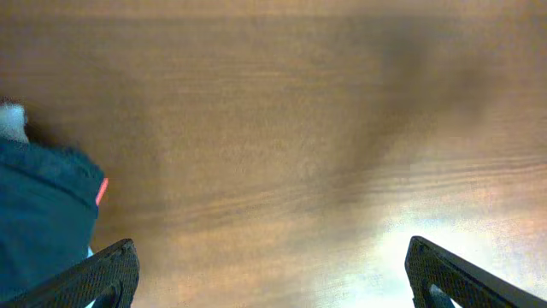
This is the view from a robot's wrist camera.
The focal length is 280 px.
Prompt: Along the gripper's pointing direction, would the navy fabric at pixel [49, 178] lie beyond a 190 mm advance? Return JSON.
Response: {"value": false}

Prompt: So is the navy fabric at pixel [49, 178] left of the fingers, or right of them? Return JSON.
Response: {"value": "left"}

